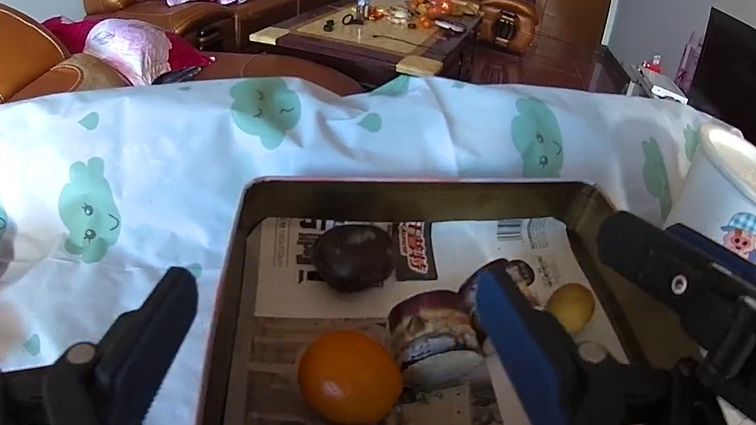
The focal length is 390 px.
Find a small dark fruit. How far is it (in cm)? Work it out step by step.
Pixel: (351, 258)
Edge pixels: (312, 262), (392, 254)
Size in pixels = √((392 − 312)² + (262 − 254)²) = 80 px
Actual size ≈ 3.7 cm
Distance from the camera = focal length × actual size / size in pixels = 390 × 3.7 / 80 = 18.0 cm
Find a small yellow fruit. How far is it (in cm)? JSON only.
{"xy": [572, 305], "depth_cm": 15.7}
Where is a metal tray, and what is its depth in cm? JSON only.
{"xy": [648, 328], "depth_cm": 13.8}
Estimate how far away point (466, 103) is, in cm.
24.2
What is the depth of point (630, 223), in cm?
10.5
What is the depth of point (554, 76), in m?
2.80
